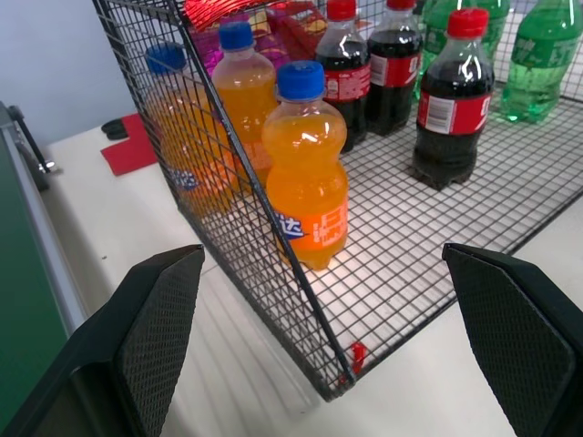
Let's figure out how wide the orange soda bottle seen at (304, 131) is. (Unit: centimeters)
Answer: 4.8 centimeters
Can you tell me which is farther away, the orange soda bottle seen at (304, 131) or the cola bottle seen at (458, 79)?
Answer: the cola bottle
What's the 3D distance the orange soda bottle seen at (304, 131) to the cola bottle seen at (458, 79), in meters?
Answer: 0.157 meters
